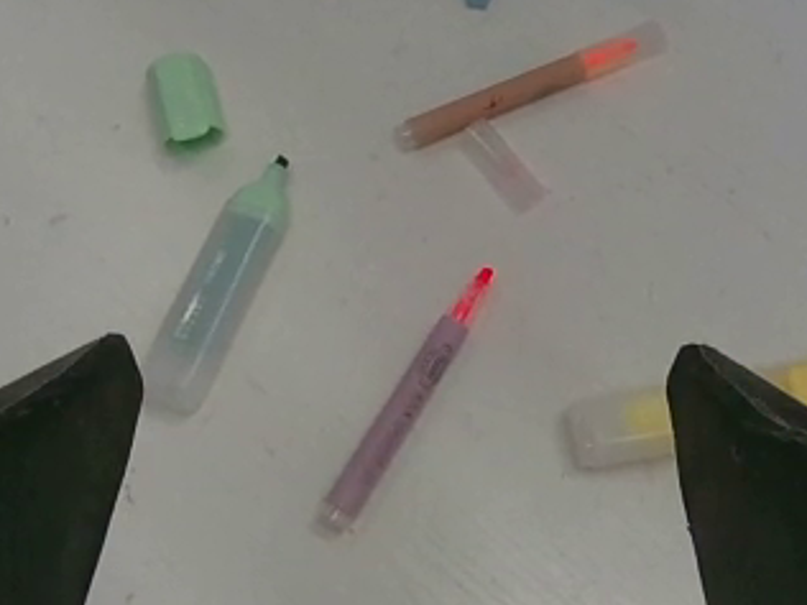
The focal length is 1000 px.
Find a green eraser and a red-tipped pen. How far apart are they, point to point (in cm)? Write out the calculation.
Green eraser: pixel (185, 100), depth ≈ 38.5 cm
Red-tipped pen: pixel (407, 399), depth ≈ 33.8 cm
Difference in the image plane ≈ 13.9 cm
Depth difference = 38.5 - 33.8 = 4.7 cm
Distance = √(difference in the image plane² + depth difference²) = √(13.9² + 4.7²) = 14.7 cm
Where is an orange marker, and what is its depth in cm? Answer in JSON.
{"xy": [532, 85], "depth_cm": 39.8}
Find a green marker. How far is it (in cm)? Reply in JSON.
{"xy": [220, 292], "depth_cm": 35.1}
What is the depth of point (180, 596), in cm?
31.4
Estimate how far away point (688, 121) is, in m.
0.400
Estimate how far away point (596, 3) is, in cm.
42.9
